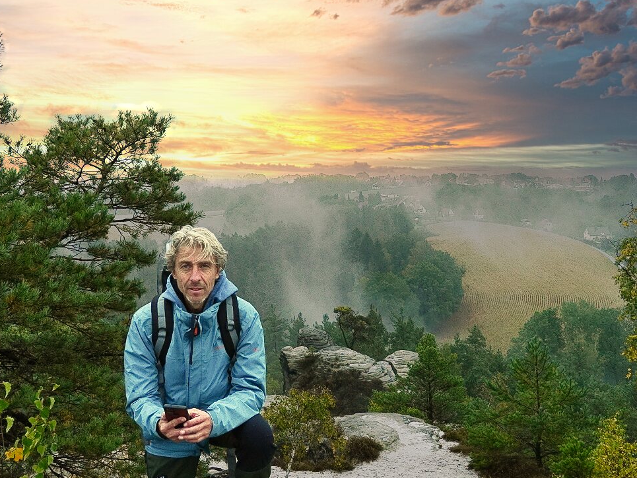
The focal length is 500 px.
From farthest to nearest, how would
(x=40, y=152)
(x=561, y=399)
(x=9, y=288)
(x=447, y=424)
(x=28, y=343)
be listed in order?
(x=447, y=424) > (x=561, y=399) > (x=40, y=152) > (x=28, y=343) > (x=9, y=288)

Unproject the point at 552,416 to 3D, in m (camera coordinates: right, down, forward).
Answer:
(6.66, 5.09, 14.47)

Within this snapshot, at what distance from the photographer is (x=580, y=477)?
8.67m

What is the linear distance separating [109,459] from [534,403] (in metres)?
11.9

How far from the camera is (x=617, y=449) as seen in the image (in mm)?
8192

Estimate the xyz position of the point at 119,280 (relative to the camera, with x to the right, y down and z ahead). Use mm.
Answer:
(-4233, 884, 10608)

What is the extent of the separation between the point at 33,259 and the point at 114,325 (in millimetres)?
2299

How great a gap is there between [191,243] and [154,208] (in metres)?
9.38

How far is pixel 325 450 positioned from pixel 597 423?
937 cm

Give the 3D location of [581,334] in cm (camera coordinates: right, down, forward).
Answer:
(3690, 1343, 7123)

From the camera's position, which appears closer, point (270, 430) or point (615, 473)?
point (270, 430)

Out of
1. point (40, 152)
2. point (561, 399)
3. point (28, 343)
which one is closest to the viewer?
point (28, 343)

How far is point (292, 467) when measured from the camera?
1753 cm

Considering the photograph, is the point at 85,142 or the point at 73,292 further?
the point at 85,142

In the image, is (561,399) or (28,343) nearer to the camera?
(28,343)

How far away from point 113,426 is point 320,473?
1029 centimetres

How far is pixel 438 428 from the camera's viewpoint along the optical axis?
75.1 feet

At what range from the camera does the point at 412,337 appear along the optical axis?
57555 mm

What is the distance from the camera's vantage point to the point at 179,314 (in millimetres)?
3547

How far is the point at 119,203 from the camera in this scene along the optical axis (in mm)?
11970

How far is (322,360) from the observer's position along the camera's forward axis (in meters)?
36.8

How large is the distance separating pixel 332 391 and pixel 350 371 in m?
1.93

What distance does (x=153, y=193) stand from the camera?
12.1 m
